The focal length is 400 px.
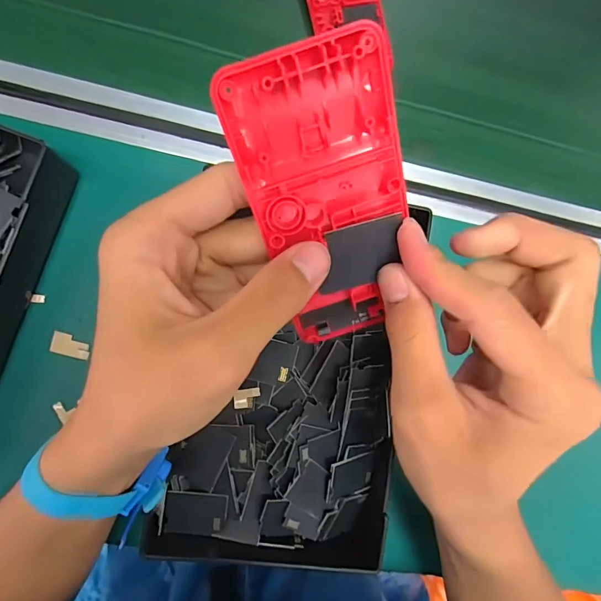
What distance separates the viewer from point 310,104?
0.477 ft

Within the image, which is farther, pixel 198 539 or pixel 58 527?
pixel 198 539

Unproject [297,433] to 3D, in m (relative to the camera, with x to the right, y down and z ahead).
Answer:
(-0.002, 0.093, 0.276)

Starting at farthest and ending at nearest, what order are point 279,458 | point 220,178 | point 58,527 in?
point 279,458
point 58,527
point 220,178

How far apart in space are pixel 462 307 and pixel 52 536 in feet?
0.75

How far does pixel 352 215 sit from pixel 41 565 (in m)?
0.25

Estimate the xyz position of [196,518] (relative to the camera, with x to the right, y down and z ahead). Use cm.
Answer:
(-7.2, 15.1, 27.4)

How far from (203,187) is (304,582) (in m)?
0.35

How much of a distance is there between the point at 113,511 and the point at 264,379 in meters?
0.11

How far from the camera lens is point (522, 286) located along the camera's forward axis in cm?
18.2

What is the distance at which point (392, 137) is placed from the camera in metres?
0.15

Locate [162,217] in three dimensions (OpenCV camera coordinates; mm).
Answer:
(-52, -31, 148)

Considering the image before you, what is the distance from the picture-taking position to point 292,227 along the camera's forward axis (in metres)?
0.16

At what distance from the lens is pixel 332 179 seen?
157 millimetres

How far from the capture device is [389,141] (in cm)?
15.1

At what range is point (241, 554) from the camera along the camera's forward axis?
27.6 centimetres

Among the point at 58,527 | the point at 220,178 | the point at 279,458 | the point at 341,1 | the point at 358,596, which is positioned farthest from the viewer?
the point at 358,596

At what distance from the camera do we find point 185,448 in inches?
10.80

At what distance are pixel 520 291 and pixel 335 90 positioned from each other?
121 mm

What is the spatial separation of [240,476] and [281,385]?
6.8 centimetres

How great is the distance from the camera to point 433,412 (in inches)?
6.39

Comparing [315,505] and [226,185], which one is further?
[315,505]

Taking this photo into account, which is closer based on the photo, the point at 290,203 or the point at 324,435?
the point at 290,203
